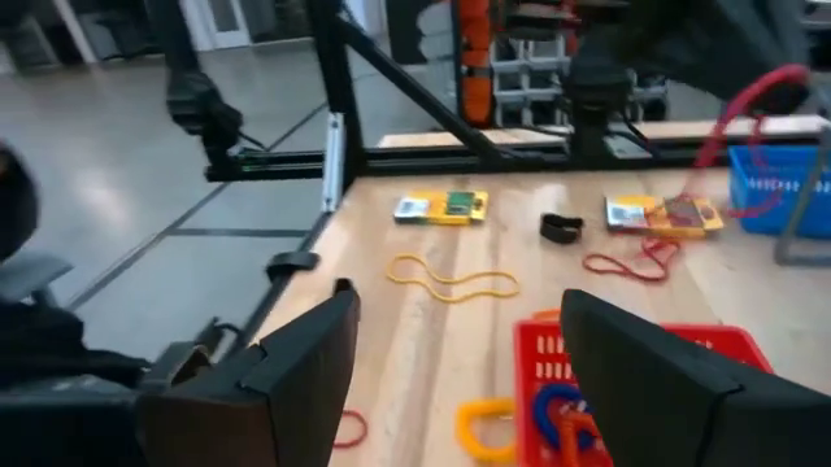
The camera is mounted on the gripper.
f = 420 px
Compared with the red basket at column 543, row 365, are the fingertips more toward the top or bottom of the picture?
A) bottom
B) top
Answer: B
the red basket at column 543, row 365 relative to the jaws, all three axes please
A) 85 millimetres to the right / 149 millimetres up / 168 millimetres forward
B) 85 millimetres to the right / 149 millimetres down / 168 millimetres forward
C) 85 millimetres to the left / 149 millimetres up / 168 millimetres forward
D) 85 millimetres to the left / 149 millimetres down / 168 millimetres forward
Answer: B
